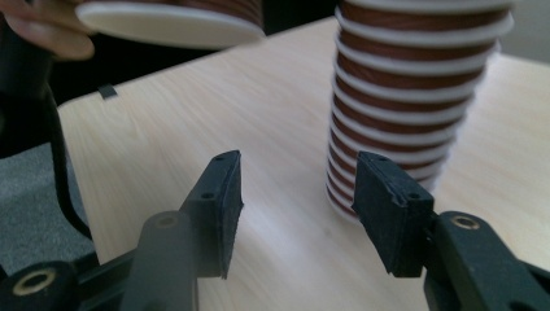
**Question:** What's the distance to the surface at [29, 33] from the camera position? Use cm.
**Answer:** About 14.9 centimeters.

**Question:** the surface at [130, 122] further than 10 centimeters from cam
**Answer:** Yes.

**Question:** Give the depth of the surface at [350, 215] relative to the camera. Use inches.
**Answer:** About 8.8 inches.

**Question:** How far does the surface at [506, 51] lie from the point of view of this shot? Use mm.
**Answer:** About 1364 millimeters.

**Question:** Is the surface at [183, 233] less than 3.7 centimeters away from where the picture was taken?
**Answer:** No.

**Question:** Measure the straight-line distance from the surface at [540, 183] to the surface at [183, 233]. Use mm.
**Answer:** About 311 millimeters.

